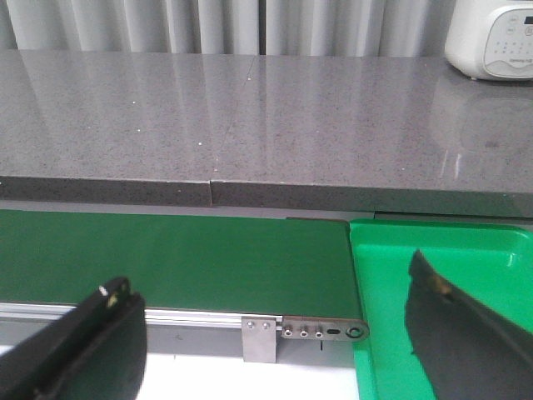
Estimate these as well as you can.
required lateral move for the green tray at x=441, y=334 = right
